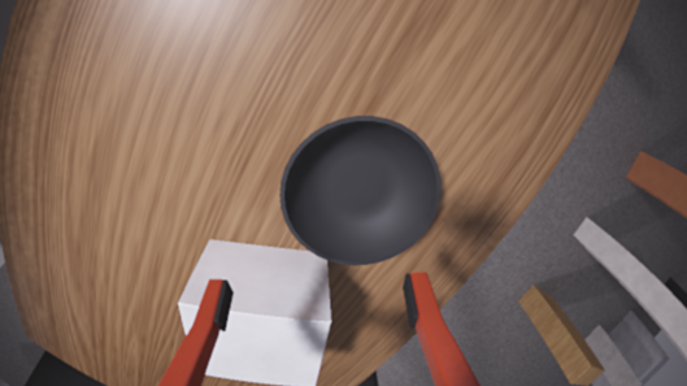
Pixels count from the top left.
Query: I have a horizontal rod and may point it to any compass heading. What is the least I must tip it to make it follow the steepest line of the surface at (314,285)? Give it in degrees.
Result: 90
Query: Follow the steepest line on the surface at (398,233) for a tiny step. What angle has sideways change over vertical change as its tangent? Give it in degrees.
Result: 33
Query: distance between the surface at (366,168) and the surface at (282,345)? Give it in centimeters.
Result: 13.3
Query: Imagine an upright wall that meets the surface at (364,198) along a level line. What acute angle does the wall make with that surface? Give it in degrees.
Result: 90
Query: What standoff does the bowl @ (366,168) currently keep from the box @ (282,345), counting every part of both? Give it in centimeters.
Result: 1.3
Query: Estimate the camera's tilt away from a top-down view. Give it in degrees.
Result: 24
